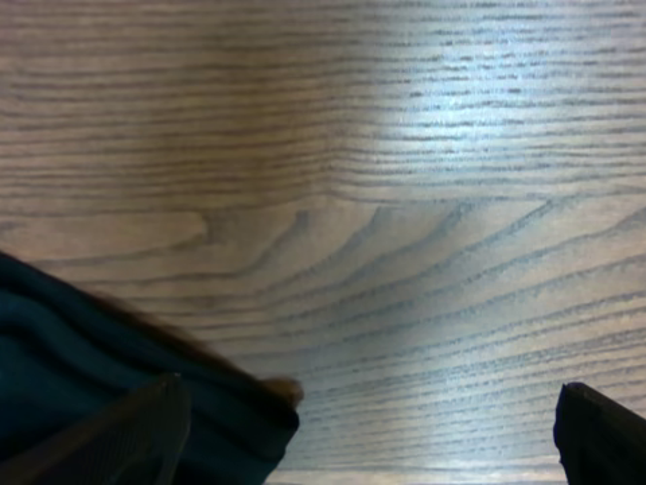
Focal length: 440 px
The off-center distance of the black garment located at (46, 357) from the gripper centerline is 13cm to the left.
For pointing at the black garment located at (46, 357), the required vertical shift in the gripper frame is down.
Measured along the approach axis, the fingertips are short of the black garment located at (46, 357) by 6cm.
